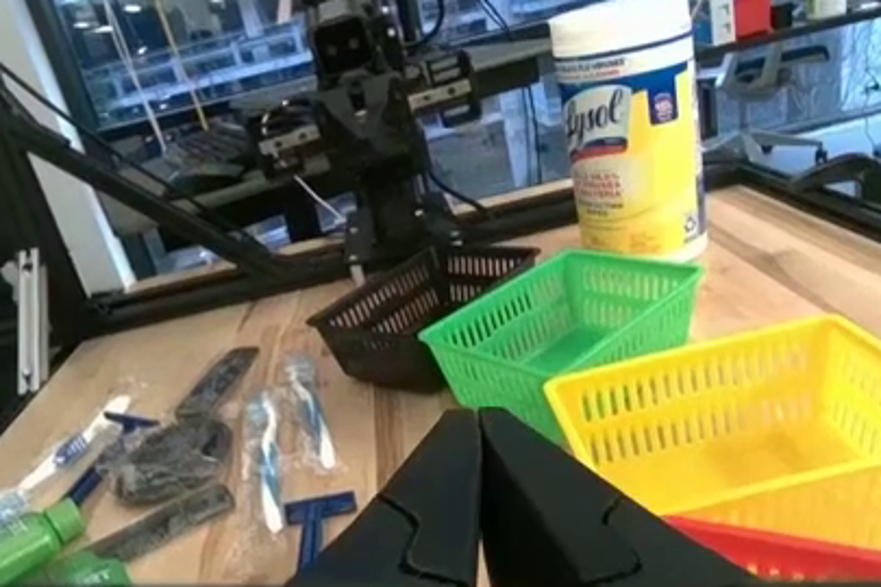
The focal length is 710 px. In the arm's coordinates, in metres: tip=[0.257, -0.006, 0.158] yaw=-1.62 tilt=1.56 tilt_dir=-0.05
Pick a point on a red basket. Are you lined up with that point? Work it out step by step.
Red basket: at (779, 557)
Going straight down, the gripper lands: below the picture
Gap right in the picture: about 0.082 m
Gap up in the picture: about 0.087 m
Picture right, in the arm's axes = (cos(yaw), sin(yaw)) = (cos(-1.62), sin(-1.62)) = (-0.049, -0.999)
Picture up, in the arm's axes = (-sin(yaw), cos(yaw)) = (0.999, -0.049)
Move = gap right * picture right + gap up * picture up = 0.082 * (-0.049, -0.999) + 0.087 * (0.999, -0.049) = (0.083, -0.086) m
Target = tip + move = (0.257, -0.006) + (0.083, -0.086) = (0.340, -0.092) m
Length of the move = sqrt(0.083^2 + (-0.086)^2) = 0.120 m
Lined up (within 0.02 m)? 0.120 >= 0.02, so no
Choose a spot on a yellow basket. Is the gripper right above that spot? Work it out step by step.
Yellow basket: at (779, 429)
Going straight down, the gripper lands: below the picture
Gap right in the picture: about 0.145 m
Gap up in the picture: about 0.226 m
Picture right, in the arm's axes = (cos(yaw), sin(yaw)) = (cos(-1.62), sin(-1.62)) = (-0.049, -0.999)
Picture up, in the arm's axes = (-sin(yaw), cos(yaw)) = (0.999, -0.049)
Move = gap right * picture right + gap up * picture up = 0.145 * (-0.049, -0.999) + 0.226 * (0.999, -0.049) = (0.219, -0.156) m
Target = tip + move = (0.257, -0.006) + (0.219, -0.156) = (0.476, -0.162) m
Length of the move = sqrt(0.219^2 + (-0.156)^2) = 0.269 m
Lined up (within 0.02 m)? 0.269 >= 0.02, so no
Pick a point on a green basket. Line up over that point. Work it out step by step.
Green basket: at (594, 309)
Going straight down, the gripper lands: below the picture
Gap right in the picture: about 0.089 m
Gap up in the picture: about 0.400 m
Picture right, in the arm's axes = (cos(yaw), sin(yaw)) = (cos(-1.62), sin(-1.62)) = (-0.049, -0.999)
Picture up, in the arm's axes = (-sin(yaw), cos(yaw)) = (0.999, -0.049)
Move = gap right * picture right + gap up * picture up = 0.089 * (-0.049, -0.999) + 0.400 * (0.999, -0.049) = (0.395, -0.109) m
Target = tip + move = (0.257, -0.006) + (0.395, -0.109) = (0.652, -0.115) m
Length of the move = sqrt(0.395^2 + (-0.109)^2) = 0.410 m
Lined up to begin with (within 0.02 m)? 0.410 >= 0.02, so no
